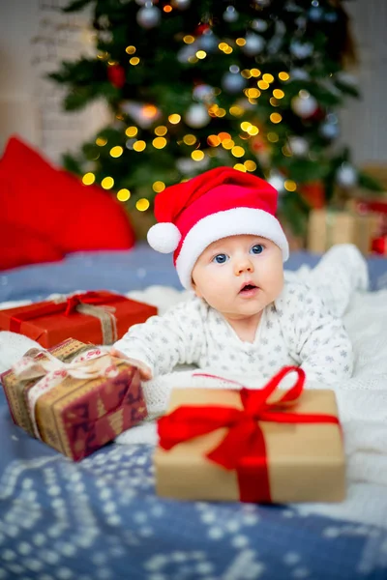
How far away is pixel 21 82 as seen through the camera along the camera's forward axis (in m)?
2.77

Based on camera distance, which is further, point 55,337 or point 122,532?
point 55,337

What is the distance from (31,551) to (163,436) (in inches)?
9.0

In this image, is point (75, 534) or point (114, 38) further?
point (114, 38)

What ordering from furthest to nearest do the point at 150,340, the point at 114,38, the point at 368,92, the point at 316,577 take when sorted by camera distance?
1. the point at 368,92
2. the point at 114,38
3. the point at 150,340
4. the point at 316,577

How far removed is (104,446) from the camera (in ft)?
2.63

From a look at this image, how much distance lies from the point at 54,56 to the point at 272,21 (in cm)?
117

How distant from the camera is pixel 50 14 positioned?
9.29 feet

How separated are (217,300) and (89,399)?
307 mm

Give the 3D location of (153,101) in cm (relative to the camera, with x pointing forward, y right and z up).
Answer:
(248, -18, 85)

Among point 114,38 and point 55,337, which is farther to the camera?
point 114,38

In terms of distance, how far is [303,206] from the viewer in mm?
2527

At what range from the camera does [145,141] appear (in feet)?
8.19

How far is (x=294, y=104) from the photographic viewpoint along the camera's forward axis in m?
2.39

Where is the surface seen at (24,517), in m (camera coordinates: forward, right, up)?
(0.69, -0.21, -0.29)

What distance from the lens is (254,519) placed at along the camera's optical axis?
0.62 metres

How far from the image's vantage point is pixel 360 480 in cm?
71

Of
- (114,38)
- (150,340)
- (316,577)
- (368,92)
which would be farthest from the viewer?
(368,92)

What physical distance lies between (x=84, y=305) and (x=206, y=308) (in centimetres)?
30

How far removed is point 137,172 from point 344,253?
1.06 meters

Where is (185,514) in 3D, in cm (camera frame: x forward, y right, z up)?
(64, -1, -26)

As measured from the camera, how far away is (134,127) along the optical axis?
247 centimetres

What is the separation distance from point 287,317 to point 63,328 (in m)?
0.44
